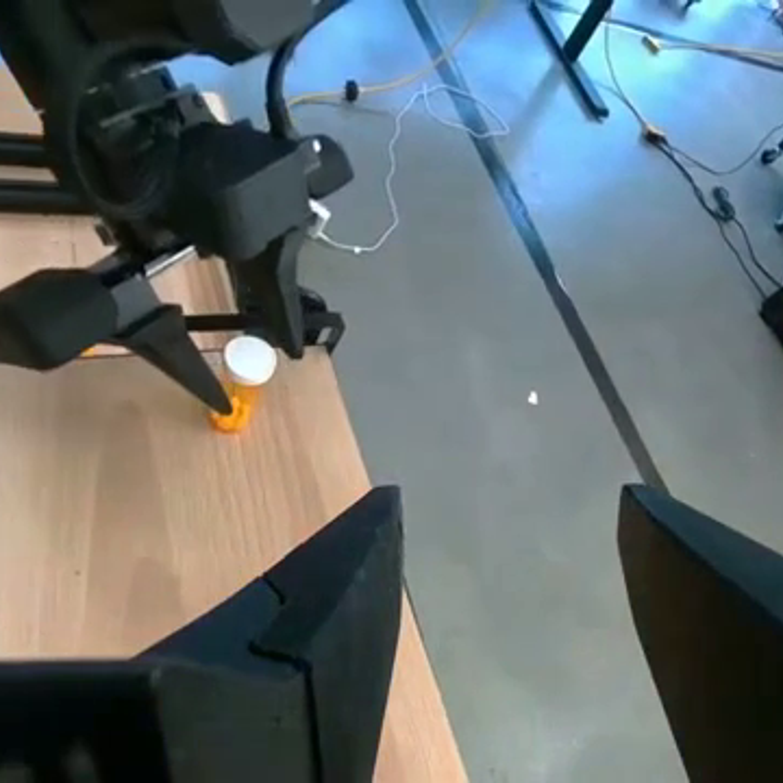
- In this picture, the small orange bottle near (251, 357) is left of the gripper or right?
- It's left for the small orange bottle near (251, 357).
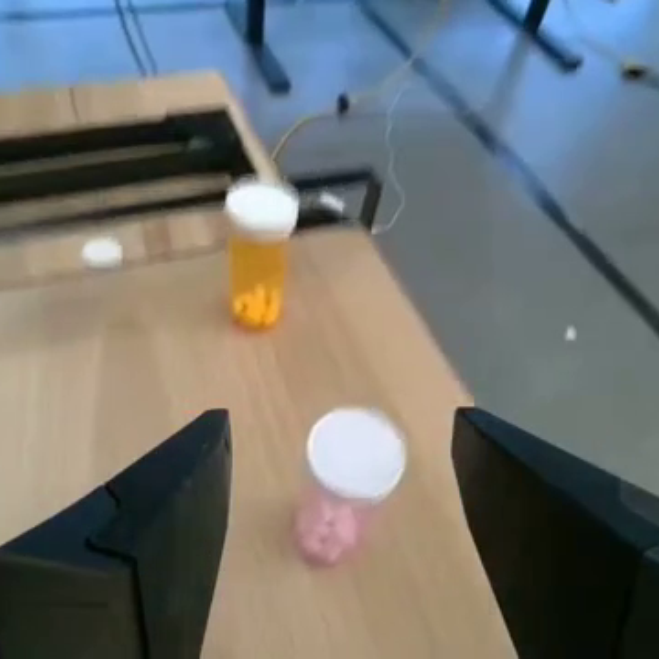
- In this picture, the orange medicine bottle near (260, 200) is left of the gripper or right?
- It's left for the orange medicine bottle near (260, 200).
